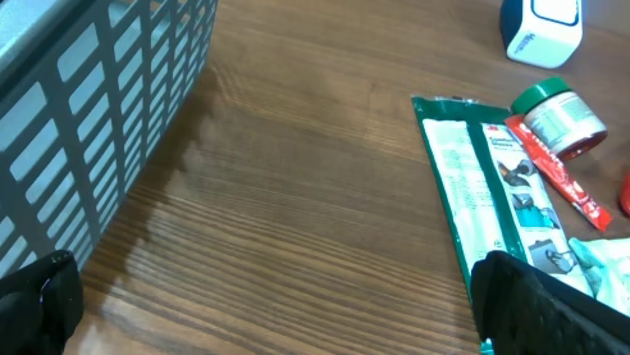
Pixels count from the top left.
fingertips to the basket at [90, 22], full move in tool frame pls
Answer in a sentence.
For the jaws to reach the basket, they need to travel 3.1 inches left, 1.4 inches up and 3.9 inches forward.

Does the green packet lie on the left-hand or right-hand side of the gripper? Answer in a sentence.
In the photo, the green packet is found to the right of the gripper.

How much farther forward along the approach axis is the green packet than the fingertips? Answer in a sentence.
The axial distance from the jaws to the green packet is 10.6 inches.

